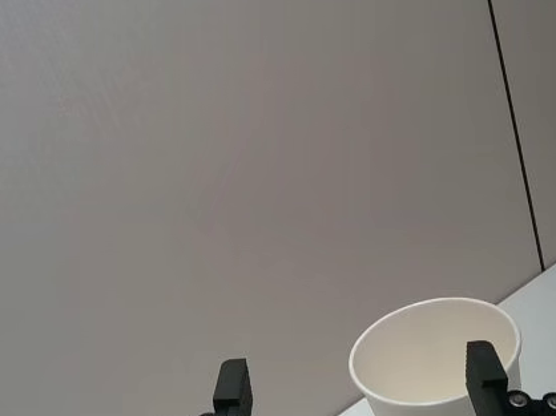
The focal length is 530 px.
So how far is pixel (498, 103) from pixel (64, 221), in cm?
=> 36.0 centimeters
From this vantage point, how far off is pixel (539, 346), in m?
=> 0.402 meters
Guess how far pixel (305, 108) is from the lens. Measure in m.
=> 0.376 meters
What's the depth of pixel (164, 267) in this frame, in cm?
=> 35.3 centimeters
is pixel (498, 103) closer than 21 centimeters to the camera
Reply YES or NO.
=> NO
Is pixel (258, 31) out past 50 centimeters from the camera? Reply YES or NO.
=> NO
